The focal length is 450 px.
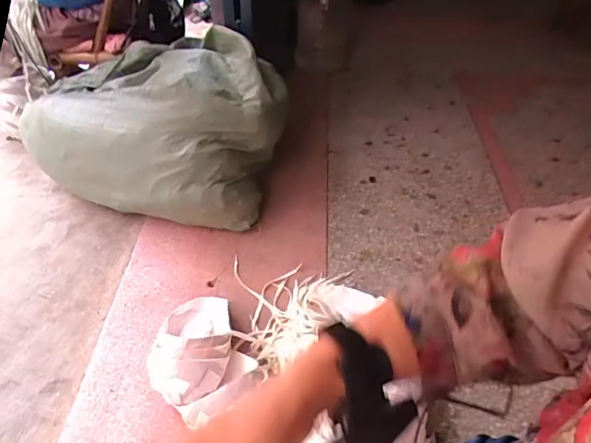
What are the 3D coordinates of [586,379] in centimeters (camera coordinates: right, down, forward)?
(17.8, 9.6, 27.4)

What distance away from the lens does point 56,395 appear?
0.932 metres

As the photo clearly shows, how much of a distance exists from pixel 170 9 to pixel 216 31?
26.4cm

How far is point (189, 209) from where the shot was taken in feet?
3.731

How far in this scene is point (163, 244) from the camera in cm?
119.4

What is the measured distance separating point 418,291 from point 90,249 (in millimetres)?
1093

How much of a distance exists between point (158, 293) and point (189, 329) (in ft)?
0.562

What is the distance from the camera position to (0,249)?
1.255 metres

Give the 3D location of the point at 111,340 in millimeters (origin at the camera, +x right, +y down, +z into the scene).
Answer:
(-413, 266, 1003)

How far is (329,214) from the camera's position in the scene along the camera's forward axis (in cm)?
132.0

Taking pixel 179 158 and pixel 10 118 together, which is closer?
pixel 179 158

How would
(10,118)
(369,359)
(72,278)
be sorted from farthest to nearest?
(10,118) > (72,278) > (369,359)

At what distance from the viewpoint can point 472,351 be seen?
305 mm

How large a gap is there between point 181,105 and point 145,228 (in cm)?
37.7

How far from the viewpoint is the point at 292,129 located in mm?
1300

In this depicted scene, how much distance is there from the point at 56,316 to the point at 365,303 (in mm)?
736

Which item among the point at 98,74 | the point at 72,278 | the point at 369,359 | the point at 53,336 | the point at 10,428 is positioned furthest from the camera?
the point at 98,74

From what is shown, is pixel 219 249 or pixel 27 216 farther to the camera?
pixel 27 216

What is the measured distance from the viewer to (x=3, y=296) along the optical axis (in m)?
1.110

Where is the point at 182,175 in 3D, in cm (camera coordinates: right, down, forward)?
(-27.0, -10.9, 107.0)

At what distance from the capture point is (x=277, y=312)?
1053mm

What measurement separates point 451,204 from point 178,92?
866 millimetres

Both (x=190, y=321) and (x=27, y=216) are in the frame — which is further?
(x=27, y=216)
